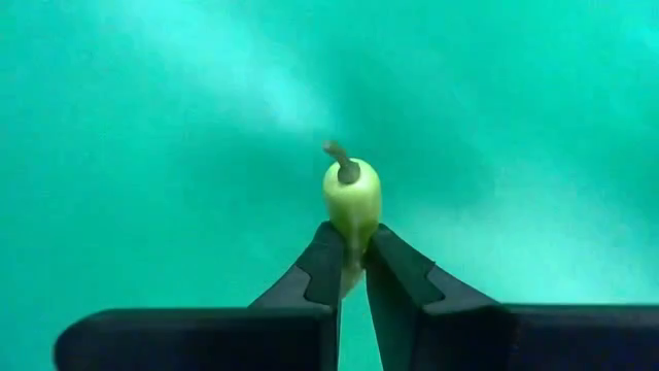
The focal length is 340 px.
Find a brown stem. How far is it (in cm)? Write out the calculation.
Position in the image: (349, 172)
Endpoints: (332, 140), (353, 182)
Apparent size = sqrt((353 - 332)**2 + (182 - 140)**2) = 47 px
Physical size ~ 1.4 cm
Distance from the camera = focal length * physical size / apparent size = 340 * 1.4 / 47 = 10.1 cm
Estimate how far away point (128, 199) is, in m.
0.143
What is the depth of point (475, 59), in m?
0.120
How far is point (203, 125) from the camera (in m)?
0.132
